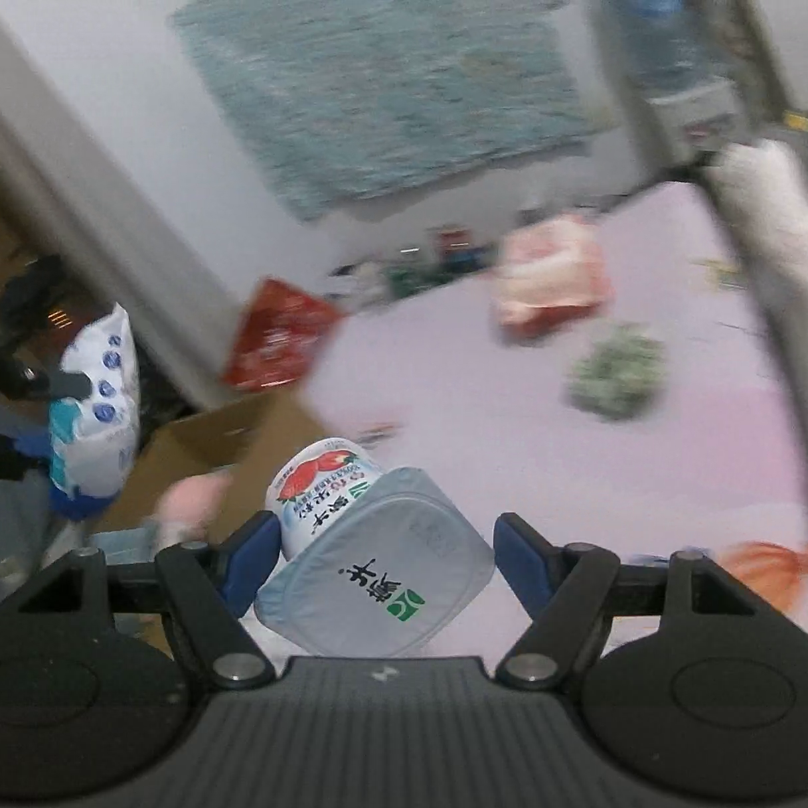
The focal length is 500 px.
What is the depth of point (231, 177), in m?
1.700
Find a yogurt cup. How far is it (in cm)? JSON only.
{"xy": [320, 483], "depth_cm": 13.4}
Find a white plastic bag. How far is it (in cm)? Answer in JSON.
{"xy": [91, 433], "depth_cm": 26.4}
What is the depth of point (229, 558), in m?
0.105
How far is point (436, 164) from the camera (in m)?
1.633
